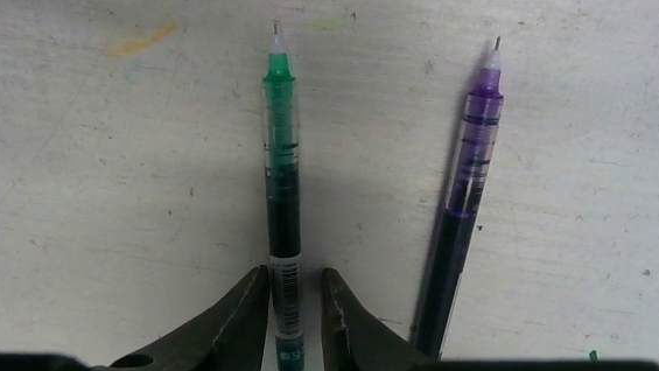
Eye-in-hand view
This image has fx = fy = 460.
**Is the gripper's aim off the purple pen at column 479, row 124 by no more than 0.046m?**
No

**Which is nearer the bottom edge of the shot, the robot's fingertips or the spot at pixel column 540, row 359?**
The spot at pixel column 540, row 359

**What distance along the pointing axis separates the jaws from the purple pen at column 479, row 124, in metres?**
0.015m

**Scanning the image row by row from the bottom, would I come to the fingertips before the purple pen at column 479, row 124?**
Yes

